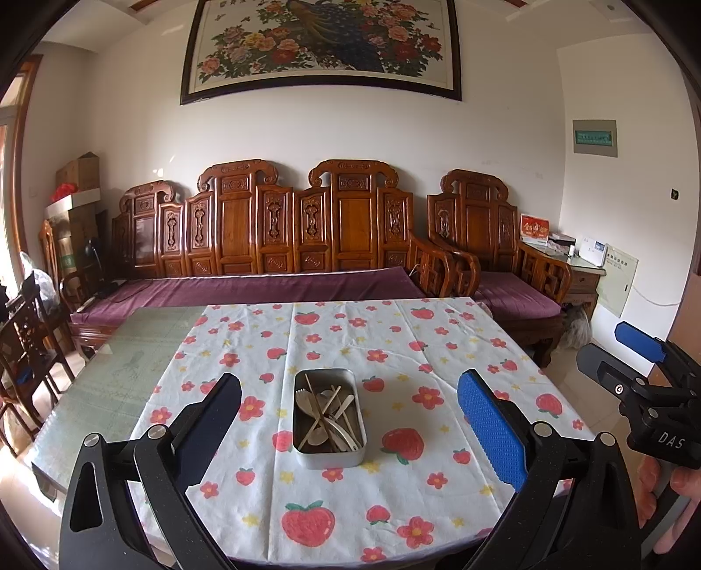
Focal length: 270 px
Between the point at 125,361 and the carved wooden sofa seen at 281,246, which is nearer the lens? The point at 125,361.
Report the depth value at the armchair seen at 495,263. 1.61 meters.
How far into the scene is the strawberry-print tablecloth seen at 394,351, counting from the camera? 0.70 meters.
What's the depth to the rectangular metal tin seen at 329,456? 0.37 meters.
Estimate how far from the lens the point at 352,311 is. 0.89 meters.
Tell me how far into the scene the point at 553,267 sits, measured from the camera. 1.25 meters.
